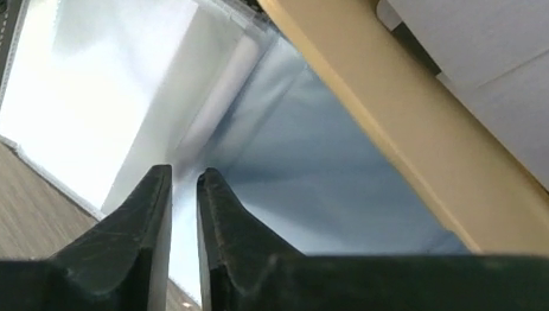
[request] Say which is more distant from the camera: the spot at [447, 125] or the spot at [311, 91].
[reply] spot at [311, 91]
[request] delta depth the spot at [4, 115] vs the spot at [120, 48] in inches? No need to be exact. Digits only.
[reply] 1
[request] Does the camera see the spot at [395, 57] at a greater distance than the spot at [223, 18]? (Y/N)
[reply] N.
